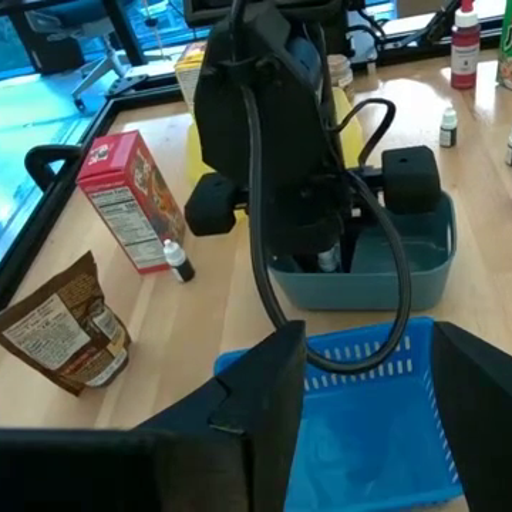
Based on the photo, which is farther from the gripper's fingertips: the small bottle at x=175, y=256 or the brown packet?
The small bottle
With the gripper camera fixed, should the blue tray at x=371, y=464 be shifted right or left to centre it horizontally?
Left
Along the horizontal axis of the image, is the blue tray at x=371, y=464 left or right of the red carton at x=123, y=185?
Right
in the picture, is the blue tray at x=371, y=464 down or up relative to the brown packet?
Down
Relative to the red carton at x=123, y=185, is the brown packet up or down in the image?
Down
